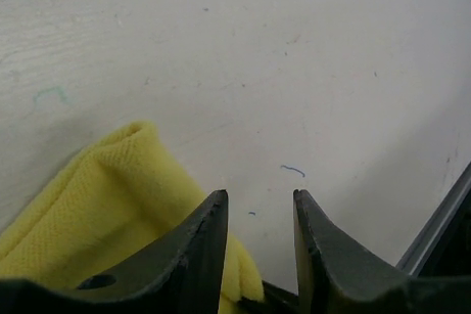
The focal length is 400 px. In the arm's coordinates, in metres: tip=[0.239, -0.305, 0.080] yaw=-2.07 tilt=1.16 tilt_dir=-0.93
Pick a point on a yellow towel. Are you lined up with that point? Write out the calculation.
Yellow towel: at (103, 198)
Where the gripper would land if lowered straight down: (165, 192)
Error right in the picture ≈ -0.041 m
Error up in the picture ≈ -0.002 m
Picture right, in the arm's axes = (cos(yaw), sin(yaw)) = (cos(-2.07), sin(-2.07)) = (-0.479, -0.878)
Picture up, in the arm's axes = (-sin(yaw), cos(yaw)) = (0.878, -0.479)
Move = error right * picture right + error up * picture up = -0.041 * (-0.479, -0.878) + (-0.002) * (0.878, -0.479) = (0.018, 0.037) m
New position = tip + move = (0.239, -0.305) + (0.018, 0.037) = (0.257, -0.268) m
Distance to move = sqrt(0.018^2 + 0.037^2) = 0.041 m
Lined up (within 0.02 m)? 0.041 >= 0.02, so no
